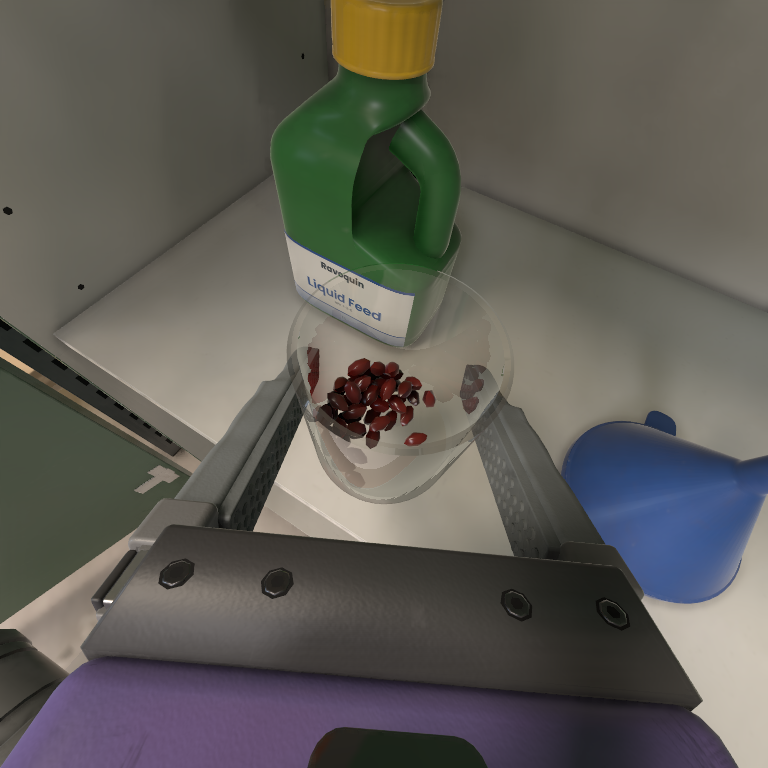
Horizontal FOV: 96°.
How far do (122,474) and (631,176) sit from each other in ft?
2.039

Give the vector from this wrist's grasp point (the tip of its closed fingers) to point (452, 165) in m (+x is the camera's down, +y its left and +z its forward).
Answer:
(-0.107, -0.032, 0.012)

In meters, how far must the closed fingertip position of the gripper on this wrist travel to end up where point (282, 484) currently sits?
0.114

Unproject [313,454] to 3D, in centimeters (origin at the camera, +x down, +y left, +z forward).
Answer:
(4.8, 4.8, 23.5)

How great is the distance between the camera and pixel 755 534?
0.231 metres

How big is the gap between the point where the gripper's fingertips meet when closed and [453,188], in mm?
107

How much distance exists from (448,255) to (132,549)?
0.224 metres

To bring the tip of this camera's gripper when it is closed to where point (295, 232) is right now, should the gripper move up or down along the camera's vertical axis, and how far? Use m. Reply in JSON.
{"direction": "up", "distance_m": 0.094}

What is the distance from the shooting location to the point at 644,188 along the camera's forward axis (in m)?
0.311

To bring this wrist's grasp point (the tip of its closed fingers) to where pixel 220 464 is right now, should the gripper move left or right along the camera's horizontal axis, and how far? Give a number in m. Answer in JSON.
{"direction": "left", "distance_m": 0.045}

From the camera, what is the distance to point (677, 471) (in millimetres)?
190

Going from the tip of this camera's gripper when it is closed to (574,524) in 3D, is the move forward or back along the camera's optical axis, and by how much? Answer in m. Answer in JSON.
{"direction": "back", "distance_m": 0.086}

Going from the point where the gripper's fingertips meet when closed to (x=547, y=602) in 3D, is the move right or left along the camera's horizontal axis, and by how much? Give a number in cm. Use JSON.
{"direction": "right", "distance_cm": 2.2}

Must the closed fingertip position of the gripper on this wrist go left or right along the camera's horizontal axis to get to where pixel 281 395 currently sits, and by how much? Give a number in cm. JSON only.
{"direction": "left", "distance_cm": 3.9}

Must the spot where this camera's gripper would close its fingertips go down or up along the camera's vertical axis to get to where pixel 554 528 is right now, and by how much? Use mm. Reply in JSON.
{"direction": "down", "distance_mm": 40}

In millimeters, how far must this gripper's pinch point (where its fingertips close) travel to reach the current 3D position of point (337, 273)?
103

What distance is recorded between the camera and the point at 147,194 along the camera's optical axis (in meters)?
0.276

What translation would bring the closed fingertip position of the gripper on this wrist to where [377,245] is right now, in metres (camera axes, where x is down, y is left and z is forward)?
(-0.078, 0.008, 0.043)

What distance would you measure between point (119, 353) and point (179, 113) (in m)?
0.190

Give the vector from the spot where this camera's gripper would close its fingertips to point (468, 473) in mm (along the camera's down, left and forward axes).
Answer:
(67, -54, 69)
